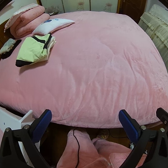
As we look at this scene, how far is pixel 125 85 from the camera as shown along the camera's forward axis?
1.420 ft

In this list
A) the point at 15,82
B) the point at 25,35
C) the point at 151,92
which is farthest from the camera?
the point at 25,35

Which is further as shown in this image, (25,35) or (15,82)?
(25,35)

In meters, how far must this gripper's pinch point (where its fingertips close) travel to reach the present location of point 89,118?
0.31

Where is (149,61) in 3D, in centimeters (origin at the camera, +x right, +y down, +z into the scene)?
(50.7, -18.4, 45.2)

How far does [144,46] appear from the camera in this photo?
53.0cm

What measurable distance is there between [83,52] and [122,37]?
40.5cm

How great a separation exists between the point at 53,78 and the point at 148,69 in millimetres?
654

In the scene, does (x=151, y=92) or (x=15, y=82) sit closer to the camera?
(x=151, y=92)

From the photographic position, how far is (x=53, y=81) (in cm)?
48.3

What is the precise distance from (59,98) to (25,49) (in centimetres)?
52.7

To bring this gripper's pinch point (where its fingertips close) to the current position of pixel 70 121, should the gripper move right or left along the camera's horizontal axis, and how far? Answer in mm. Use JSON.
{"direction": "left", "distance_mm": 74}

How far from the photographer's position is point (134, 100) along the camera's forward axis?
1.284ft

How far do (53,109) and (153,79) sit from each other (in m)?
0.67

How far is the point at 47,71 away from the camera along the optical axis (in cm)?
51.4

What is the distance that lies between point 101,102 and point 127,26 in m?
0.99

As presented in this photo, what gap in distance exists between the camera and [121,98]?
408 millimetres

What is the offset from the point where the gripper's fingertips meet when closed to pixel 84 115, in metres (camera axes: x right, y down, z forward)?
(0.000, 0.126, 0.275)

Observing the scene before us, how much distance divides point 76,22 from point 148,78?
3.240 ft

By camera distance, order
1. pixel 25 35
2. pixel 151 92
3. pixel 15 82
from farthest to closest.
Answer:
1. pixel 25 35
2. pixel 15 82
3. pixel 151 92

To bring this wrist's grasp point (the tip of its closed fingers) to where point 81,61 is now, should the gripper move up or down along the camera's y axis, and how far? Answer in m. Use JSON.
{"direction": "up", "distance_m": 0.195}

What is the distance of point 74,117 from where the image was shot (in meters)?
0.41

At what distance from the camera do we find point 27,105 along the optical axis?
434 millimetres

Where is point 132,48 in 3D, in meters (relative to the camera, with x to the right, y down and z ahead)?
(0.389, -0.293, 0.521)

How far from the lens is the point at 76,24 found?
773 millimetres

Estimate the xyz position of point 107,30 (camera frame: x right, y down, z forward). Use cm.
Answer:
(22.9, -52.5, 64.2)

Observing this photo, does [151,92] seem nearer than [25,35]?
Yes
